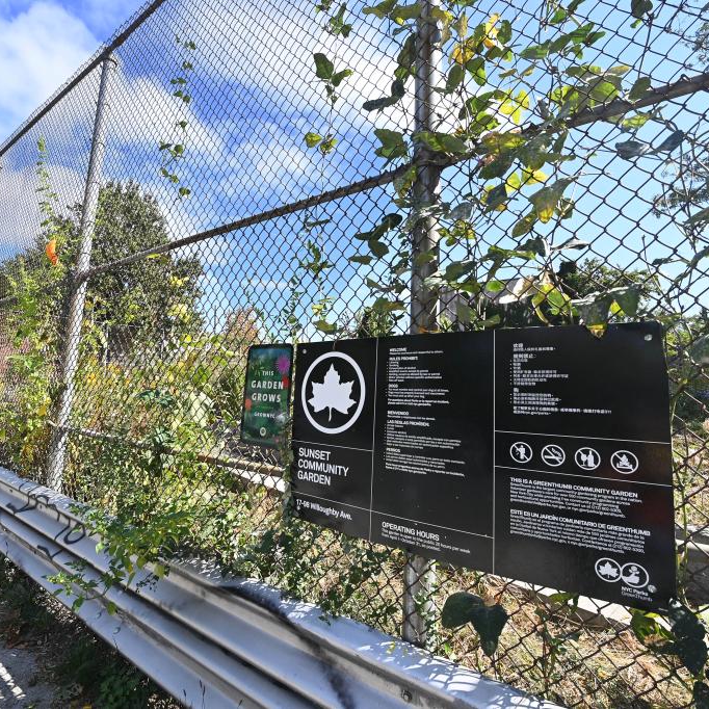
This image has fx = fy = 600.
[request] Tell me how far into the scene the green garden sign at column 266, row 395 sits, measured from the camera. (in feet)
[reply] Around 7ft
